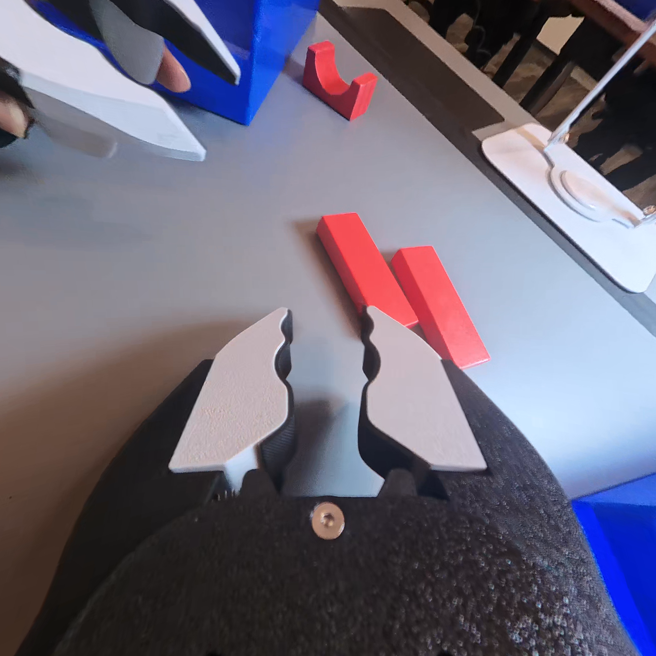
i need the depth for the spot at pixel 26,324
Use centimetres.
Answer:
12.8 centimetres
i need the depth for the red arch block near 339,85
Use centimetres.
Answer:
26.7 centimetres
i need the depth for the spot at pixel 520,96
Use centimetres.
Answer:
235.1 centimetres
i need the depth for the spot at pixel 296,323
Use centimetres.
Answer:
16.5 centimetres
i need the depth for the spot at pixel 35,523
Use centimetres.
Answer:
10.3 centimetres
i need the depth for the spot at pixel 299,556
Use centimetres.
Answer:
4.5 centimetres
